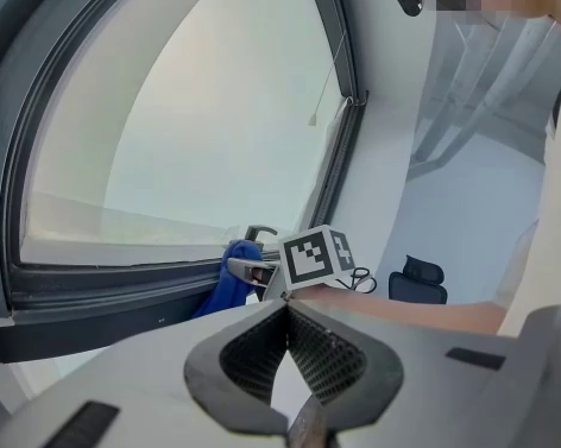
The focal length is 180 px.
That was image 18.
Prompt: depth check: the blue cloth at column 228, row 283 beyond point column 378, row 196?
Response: No.

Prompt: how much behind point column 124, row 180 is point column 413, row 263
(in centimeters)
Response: 87.7

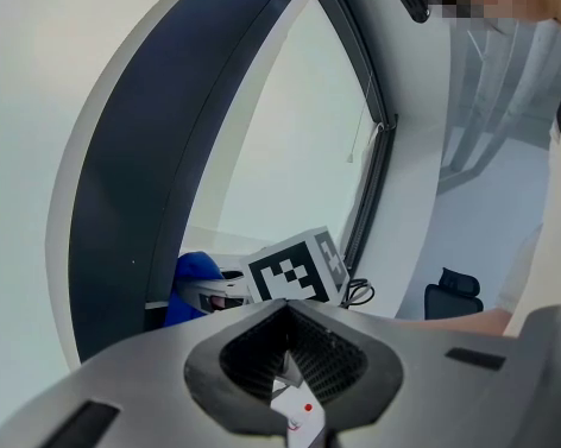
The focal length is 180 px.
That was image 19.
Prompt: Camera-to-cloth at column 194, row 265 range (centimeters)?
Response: 20.7

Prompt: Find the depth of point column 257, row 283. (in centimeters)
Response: 14.4

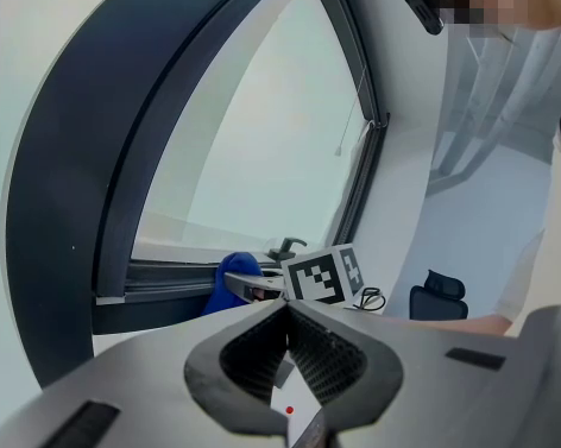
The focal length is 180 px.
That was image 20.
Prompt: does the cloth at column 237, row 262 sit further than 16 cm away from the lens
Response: Yes.

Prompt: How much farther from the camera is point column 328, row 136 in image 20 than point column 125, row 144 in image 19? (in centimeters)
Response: 44.4

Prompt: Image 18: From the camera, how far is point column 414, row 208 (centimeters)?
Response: 148.4

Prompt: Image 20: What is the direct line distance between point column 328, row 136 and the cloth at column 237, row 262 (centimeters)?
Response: 50.8

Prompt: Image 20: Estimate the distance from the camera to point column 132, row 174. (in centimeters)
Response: 13.5

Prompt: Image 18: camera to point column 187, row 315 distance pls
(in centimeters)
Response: 25.4

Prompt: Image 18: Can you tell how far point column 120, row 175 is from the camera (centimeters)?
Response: 17.1

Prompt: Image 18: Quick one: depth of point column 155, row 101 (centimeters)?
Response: 16.9

